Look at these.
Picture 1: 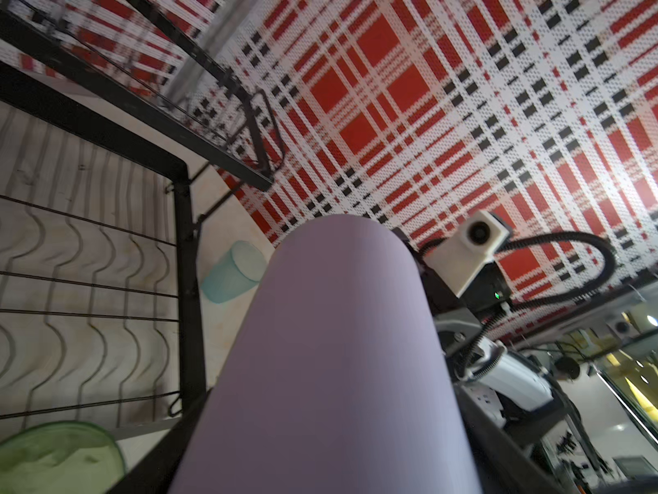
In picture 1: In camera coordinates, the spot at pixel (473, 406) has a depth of three inches.
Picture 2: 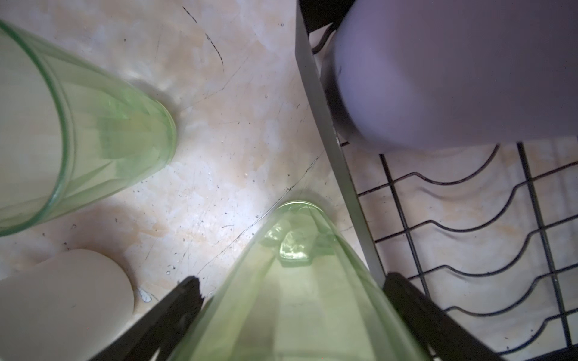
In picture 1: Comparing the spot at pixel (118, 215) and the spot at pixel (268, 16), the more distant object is the spot at pixel (268, 16).
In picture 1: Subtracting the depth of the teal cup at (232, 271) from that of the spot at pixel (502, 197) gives seven inches.
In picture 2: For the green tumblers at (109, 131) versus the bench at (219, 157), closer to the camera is the green tumblers.
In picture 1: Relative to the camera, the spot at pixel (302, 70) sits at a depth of twenty-six inches.
